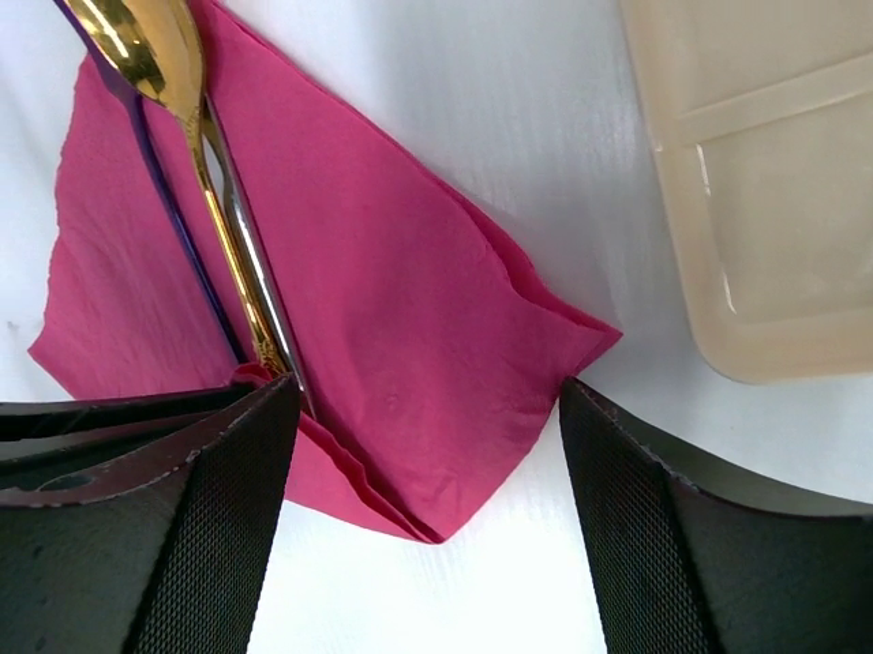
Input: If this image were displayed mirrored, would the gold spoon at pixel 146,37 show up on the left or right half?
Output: right
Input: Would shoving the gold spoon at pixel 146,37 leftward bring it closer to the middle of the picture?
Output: no
